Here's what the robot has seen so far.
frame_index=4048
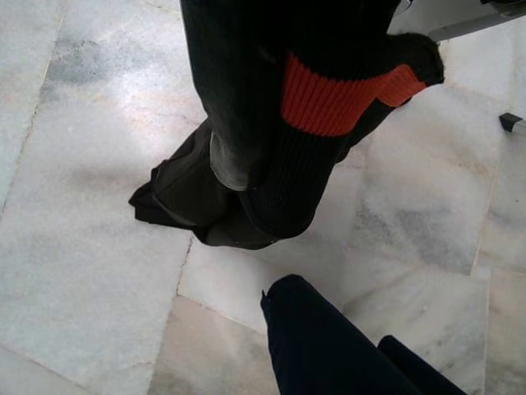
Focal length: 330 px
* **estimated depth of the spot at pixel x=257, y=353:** 56.6 cm
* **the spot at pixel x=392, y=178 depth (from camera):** 60.8 cm
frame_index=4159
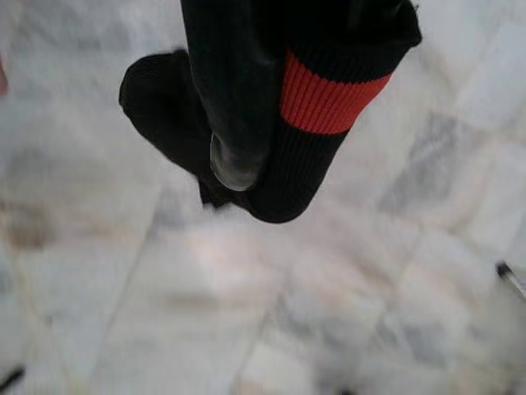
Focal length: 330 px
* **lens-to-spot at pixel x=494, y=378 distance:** 90.6 cm
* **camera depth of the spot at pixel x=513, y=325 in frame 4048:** 63.1 cm
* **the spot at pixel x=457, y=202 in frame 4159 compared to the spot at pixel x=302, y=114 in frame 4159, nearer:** the spot at pixel x=302, y=114 in frame 4159
